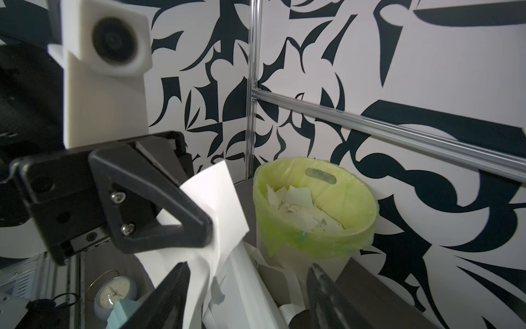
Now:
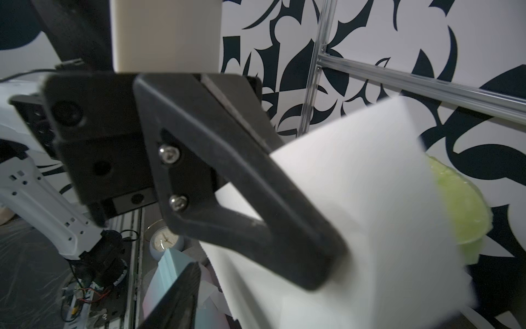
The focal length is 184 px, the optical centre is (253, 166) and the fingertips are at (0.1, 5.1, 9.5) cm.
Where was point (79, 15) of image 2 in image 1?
[16, 100]
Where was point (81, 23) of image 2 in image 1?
[18, 106]
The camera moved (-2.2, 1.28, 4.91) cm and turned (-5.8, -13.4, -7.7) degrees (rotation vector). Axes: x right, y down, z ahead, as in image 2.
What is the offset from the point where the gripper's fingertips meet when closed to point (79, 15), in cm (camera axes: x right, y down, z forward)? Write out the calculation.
Same point in image 1: (16, 100)
Lens distortion: small, but non-square pixels can throw off triangulation
Depth ≈ 10.7 cm
Right of the camera ≈ -10.1 cm
Down from the camera ≈ -8.2 cm
From the fingertips = (right, down, depth) - fingertips = (-10.1, -8.2, 10.7) - (0.1, 5.1, 9.5) = (-10.2, -13.3, 1.2) cm
Between the fingers? no
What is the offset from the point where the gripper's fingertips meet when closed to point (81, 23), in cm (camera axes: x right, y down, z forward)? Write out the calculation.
Same point in image 1: (18, 106)
Lens distortion: small, but non-square pixels can throw off triangulation
Depth ≈ 10.9 cm
Right of the camera ≈ -10.2 cm
Down from the camera ≈ -7.9 cm
From the fingertips = (right, down, depth) - fingertips = (-10.2, -7.9, 10.9) - (0.1, 5.1, 9.5) = (-10.3, -13.0, 1.4) cm
Between the fingers? no
